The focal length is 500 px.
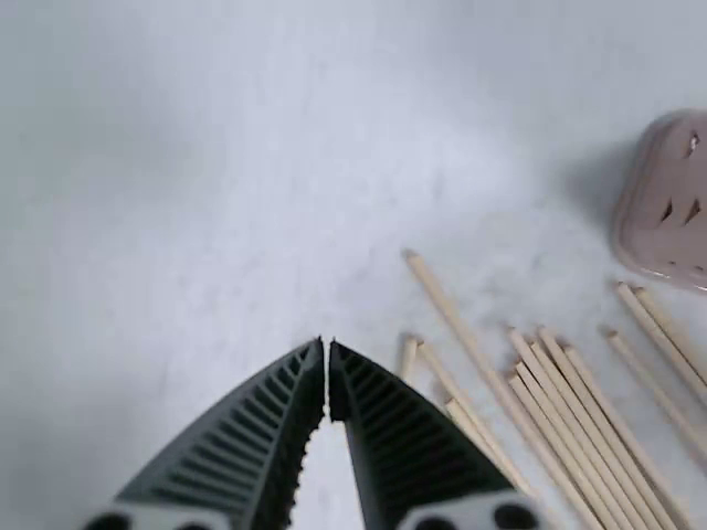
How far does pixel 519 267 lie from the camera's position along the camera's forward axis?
20.9cm

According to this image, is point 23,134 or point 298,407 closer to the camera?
point 298,407

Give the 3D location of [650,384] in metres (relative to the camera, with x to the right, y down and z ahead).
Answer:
(0.133, 0.054, 0.218)

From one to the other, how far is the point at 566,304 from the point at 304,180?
0.397 ft

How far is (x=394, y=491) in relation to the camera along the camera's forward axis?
8.4 centimetres

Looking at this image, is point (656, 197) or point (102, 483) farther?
point (102, 483)

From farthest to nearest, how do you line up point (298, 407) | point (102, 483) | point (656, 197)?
point (102, 483) → point (656, 197) → point (298, 407)

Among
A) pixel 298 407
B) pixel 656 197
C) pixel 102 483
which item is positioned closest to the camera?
pixel 298 407

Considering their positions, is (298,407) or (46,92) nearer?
(298,407)

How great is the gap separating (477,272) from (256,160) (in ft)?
0.33

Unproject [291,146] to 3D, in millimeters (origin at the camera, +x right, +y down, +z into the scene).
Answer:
(-20, -45, 200)

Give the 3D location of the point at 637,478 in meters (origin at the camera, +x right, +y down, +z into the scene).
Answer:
(0.134, 0.100, 0.228)

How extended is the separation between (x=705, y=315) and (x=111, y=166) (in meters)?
0.25

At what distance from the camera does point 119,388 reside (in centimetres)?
21.9

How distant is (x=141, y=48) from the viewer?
19.1 cm

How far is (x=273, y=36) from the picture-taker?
0.625 feet

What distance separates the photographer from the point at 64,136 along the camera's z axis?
0.655 ft

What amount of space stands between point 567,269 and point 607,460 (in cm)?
9.1

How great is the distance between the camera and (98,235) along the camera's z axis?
0.21 m

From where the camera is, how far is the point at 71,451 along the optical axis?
0.23 m

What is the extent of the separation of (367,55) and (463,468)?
15.5 cm

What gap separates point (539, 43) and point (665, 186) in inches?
2.74

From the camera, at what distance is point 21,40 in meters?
0.19
